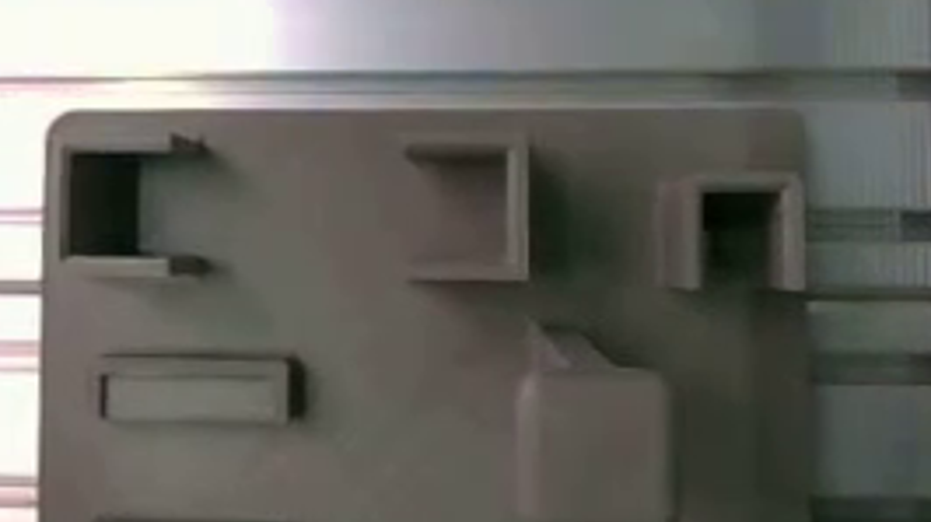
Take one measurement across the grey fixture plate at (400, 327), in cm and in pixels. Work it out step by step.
Real size ≈ 21.7 cm
Edges: (40, 471), (813, 471)
Apparent size = 813 - 40 = 773 px
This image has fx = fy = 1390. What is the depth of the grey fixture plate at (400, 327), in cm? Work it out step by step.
Distance from the camera = focal length × real size / apparent size = 1390 × 21.7 / 773 = 39.0 cm
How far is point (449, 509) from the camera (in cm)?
38.9
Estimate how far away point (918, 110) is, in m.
0.386
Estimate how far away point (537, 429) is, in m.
0.253
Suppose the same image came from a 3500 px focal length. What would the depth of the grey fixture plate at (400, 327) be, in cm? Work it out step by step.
Distance from the camera = focal length × real size / apparent size = 3500 × 21.7 / 773 = 98.3 cm
